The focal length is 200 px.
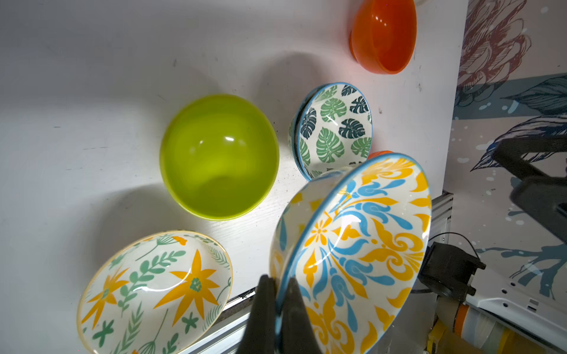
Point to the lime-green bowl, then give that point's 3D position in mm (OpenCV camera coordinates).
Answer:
(219,157), at (-70, -18, 226)

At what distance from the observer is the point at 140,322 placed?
198mm

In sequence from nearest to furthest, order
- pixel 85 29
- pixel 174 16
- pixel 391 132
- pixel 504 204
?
pixel 85 29 → pixel 174 16 → pixel 391 132 → pixel 504 204

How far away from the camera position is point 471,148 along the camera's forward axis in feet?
1.88

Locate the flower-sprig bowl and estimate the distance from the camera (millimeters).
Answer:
(154, 294), 216 millimeters

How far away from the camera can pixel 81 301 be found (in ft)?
0.49

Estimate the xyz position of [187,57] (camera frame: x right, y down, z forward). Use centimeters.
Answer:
(-9.6, -11.1, 20.2)

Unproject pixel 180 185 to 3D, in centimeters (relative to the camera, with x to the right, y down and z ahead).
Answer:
(-9.3, 1.1, 18.5)

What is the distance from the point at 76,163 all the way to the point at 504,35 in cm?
83.7

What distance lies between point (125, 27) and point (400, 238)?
0.28m

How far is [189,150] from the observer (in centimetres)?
20.3

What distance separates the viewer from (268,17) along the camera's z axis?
23.7 centimetres

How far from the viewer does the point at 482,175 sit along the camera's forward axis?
56.3cm

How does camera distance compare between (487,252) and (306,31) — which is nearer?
(306,31)

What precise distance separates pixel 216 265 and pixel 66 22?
0.24 meters

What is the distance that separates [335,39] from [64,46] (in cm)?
30.1

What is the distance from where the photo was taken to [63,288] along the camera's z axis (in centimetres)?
18.4

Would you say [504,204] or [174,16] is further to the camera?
[504,204]

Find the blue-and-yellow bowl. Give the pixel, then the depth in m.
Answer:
(362, 245), 0.158 m

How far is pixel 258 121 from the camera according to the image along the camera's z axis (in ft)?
0.65
